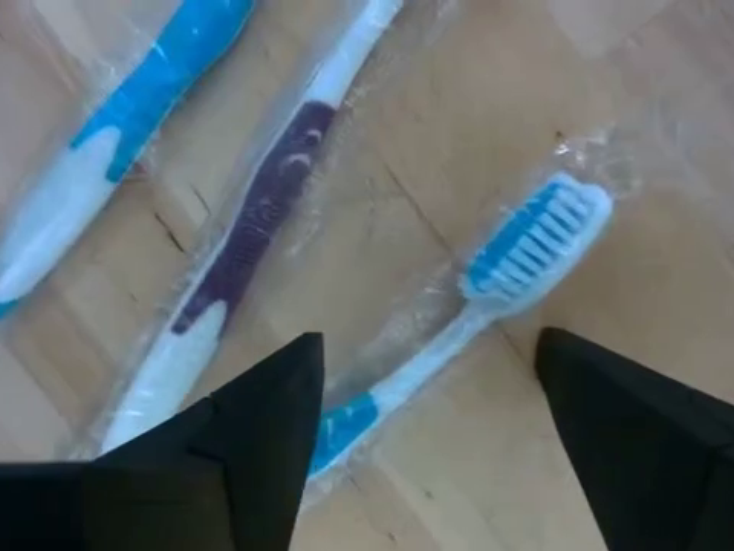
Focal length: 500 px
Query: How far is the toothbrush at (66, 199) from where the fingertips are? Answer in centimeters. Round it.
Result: 9 cm.
